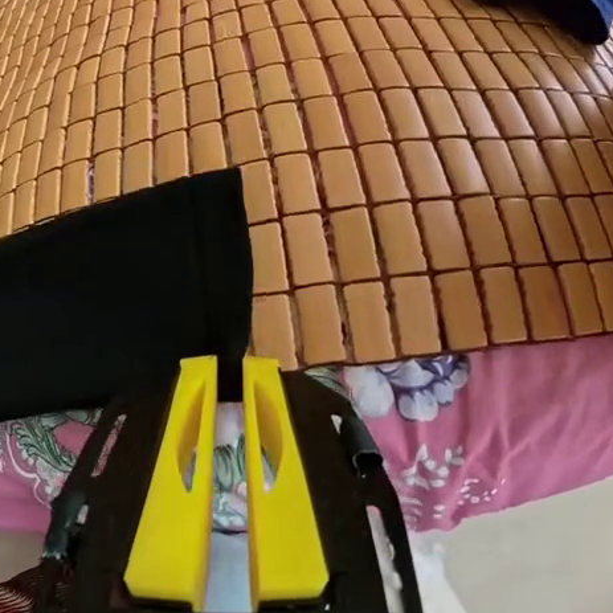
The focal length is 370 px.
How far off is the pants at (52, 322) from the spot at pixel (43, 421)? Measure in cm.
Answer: I get 5.7 centimetres.
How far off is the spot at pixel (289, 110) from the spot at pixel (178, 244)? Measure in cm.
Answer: I get 9.5 centimetres.
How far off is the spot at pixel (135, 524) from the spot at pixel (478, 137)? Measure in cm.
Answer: I get 22.3 centimetres.
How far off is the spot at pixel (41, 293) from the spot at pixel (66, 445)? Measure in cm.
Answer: I get 8.5 centimetres.
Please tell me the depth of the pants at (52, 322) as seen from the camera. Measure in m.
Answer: Somewhere near 0.165 metres.
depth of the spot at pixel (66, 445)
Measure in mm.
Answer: Roughly 158 millimetres.
